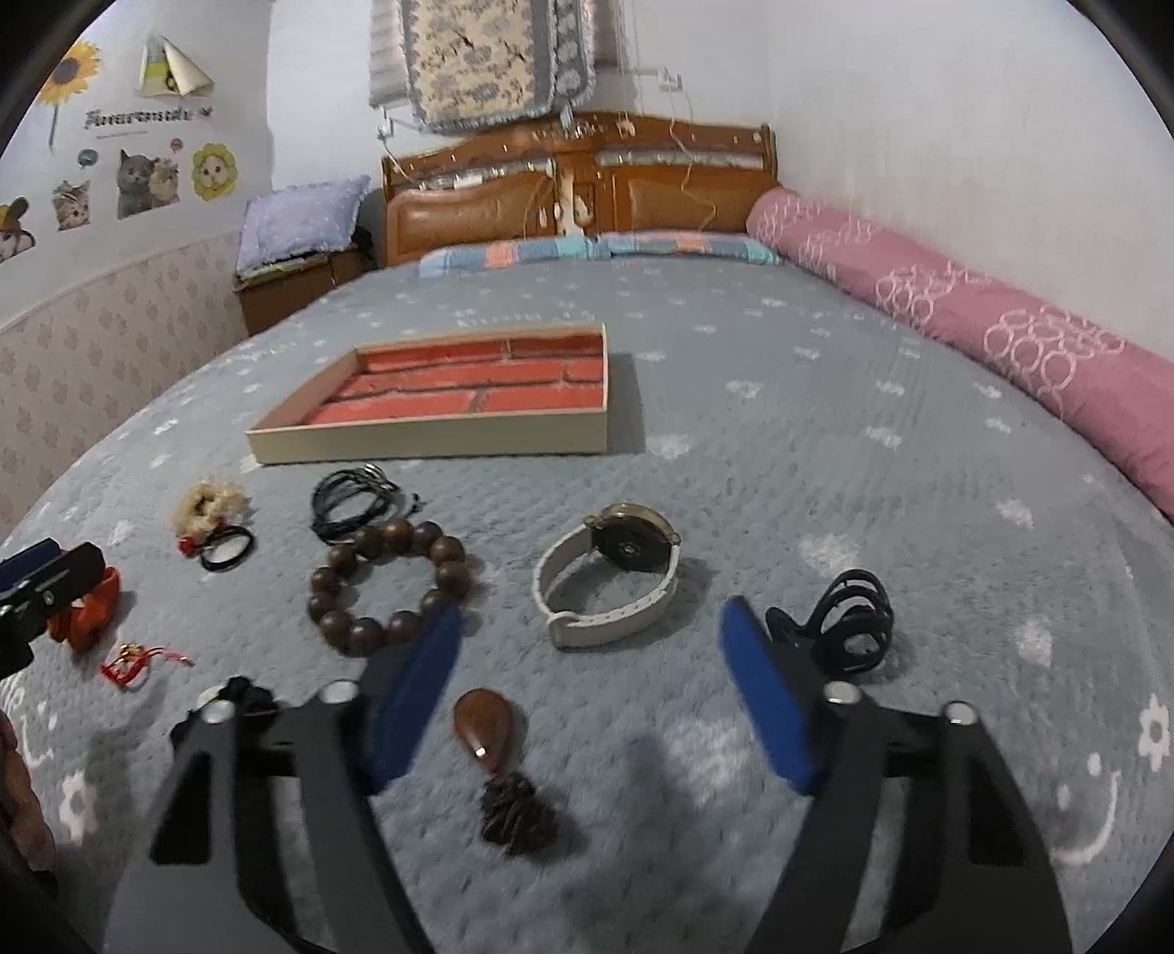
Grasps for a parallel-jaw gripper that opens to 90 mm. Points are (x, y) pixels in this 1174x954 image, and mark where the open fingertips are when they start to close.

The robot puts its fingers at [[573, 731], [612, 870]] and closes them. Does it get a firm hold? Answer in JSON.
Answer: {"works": false, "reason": "misses"}

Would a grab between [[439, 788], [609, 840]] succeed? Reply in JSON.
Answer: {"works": true}

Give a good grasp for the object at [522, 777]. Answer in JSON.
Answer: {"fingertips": [[451, 824], [582, 795]]}

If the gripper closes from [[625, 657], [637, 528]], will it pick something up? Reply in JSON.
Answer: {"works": true}

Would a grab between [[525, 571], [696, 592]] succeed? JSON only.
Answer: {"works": true}

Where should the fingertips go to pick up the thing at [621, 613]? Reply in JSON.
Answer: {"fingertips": [[514, 589], [701, 579]]}

